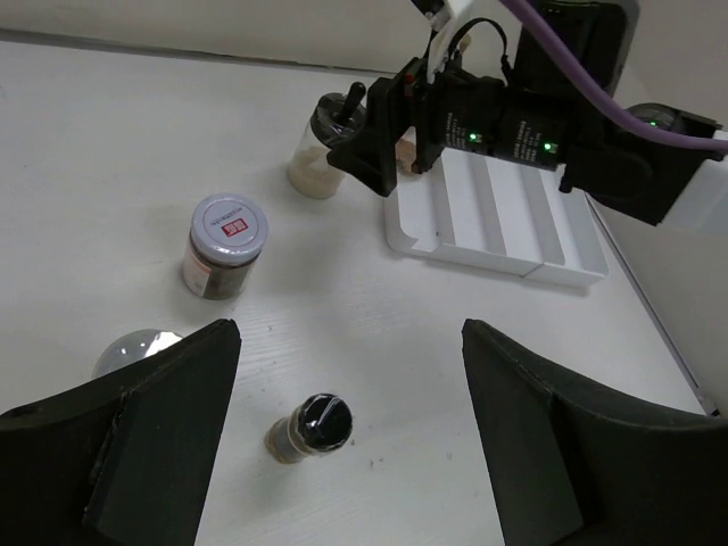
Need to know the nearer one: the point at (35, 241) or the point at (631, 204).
point at (631, 204)
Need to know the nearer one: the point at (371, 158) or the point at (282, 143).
point at (371, 158)
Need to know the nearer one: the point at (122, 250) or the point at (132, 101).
point at (122, 250)
